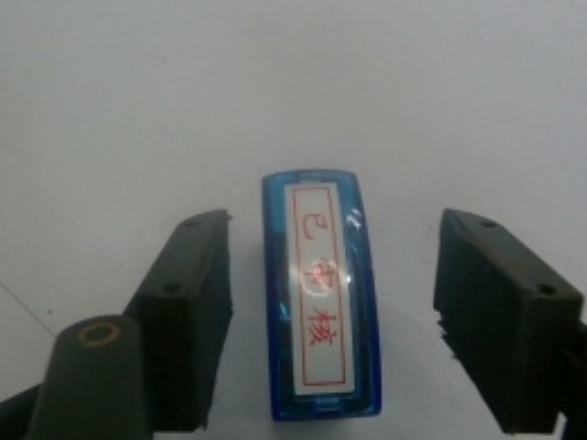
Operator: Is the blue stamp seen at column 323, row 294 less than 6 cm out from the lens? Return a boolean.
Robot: False
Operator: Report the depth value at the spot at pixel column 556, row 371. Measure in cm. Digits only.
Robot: 7.2
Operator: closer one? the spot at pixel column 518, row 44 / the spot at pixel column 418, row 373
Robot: spot at pixel column 418, row 373
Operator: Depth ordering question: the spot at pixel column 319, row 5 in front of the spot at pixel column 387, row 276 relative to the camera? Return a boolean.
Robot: False
